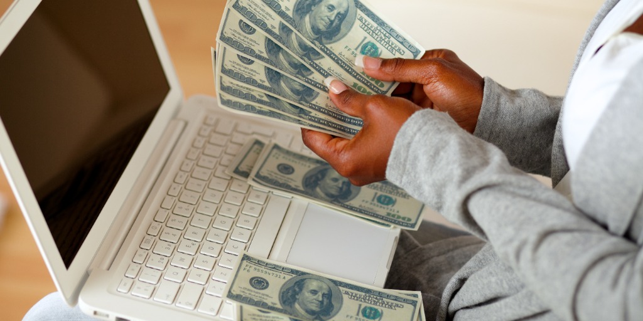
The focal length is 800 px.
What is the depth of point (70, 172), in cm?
63.2
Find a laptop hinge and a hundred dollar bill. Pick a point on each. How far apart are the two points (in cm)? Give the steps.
Laptop hinge: at (138, 197), depth ≈ 69.6 cm
Hundred dollar bill: at (334, 188), depth ≈ 72.7 cm
Offset across the image ≈ 17.2 cm
Depth offset = 72.7 - 69.6 = 3.1 cm
Straight-line distance = √(offset across the image² + depth offset²) = √(17.2² + 3.1²) = 17.5 cm
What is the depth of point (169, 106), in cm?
77.0
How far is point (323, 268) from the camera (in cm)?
66.4
